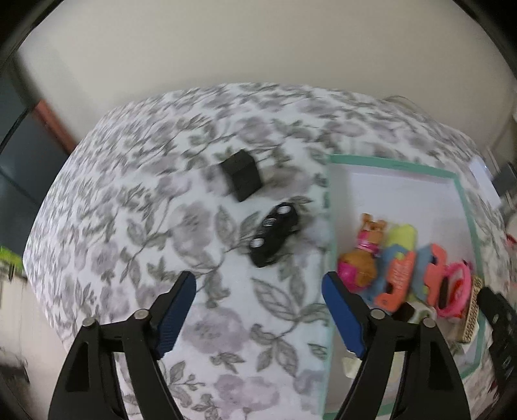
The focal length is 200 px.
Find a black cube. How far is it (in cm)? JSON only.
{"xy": [242, 174], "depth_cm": 21.9}
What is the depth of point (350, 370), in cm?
14.0
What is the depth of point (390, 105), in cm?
30.8
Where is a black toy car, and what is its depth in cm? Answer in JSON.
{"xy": [275, 234], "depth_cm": 19.6}
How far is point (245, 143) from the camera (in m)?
0.294
